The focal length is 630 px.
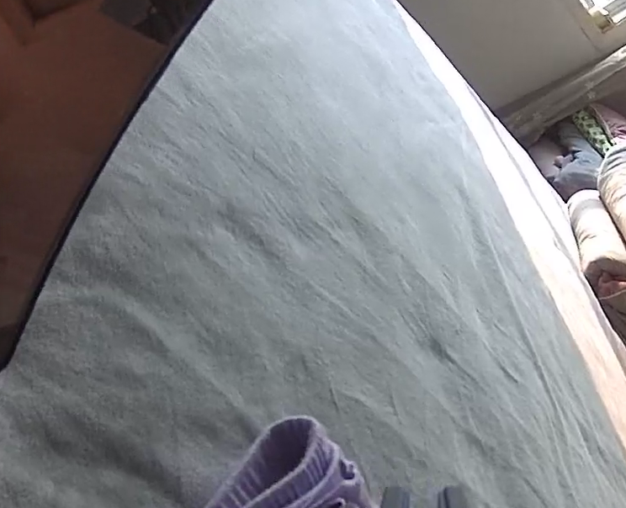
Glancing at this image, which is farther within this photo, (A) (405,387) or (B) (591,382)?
(B) (591,382)

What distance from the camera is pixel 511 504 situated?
35.0cm

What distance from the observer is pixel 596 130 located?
2058mm

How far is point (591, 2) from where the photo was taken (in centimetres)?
230.1

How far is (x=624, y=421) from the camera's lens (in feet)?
2.364

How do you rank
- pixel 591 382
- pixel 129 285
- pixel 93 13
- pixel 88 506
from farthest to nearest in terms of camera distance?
1. pixel 591 382
2. pixel 129 285
3. pixel 88 506
4. pixel 93 13

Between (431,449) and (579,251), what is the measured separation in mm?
1064

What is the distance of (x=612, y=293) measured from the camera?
108.9 centimetres

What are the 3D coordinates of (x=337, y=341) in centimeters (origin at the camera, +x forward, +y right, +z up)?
(31.2, 1.2, -4.4)

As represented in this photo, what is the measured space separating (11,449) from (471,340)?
370 mm

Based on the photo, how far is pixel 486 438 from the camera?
37.8 centimetres

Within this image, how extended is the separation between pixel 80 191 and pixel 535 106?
2419mm

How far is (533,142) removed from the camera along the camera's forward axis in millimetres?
2322

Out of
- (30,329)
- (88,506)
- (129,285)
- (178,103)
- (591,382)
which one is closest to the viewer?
(88,506)

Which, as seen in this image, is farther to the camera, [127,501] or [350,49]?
[350,49]

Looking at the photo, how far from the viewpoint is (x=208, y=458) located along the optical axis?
0.658ft

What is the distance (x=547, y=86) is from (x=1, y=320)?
2.521 metres

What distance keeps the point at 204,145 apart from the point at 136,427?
17.3 cm

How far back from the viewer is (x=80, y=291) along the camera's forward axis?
0.202 m

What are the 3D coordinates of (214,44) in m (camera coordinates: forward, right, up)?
(0.411, -0.070, 0.143)

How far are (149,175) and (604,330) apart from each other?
909 millimetres

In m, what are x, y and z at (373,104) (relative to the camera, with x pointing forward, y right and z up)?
(0.641, 0.058, 0.156)

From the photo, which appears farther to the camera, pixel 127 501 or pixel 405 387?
pixel 405 387
